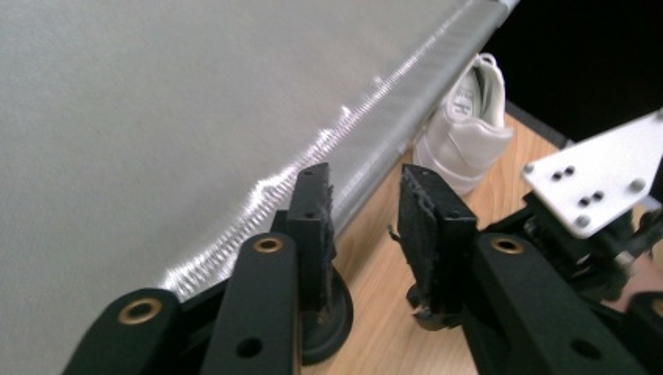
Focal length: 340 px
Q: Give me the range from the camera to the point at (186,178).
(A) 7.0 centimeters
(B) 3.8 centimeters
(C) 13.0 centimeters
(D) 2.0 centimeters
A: C
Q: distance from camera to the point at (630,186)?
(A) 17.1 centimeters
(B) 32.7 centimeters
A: A
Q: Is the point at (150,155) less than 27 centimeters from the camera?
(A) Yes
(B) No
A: A
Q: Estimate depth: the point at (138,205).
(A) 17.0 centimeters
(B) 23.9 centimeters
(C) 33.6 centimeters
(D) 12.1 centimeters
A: D
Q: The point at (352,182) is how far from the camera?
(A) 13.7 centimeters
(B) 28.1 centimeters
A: A
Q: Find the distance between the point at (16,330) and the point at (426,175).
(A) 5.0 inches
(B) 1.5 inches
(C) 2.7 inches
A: A
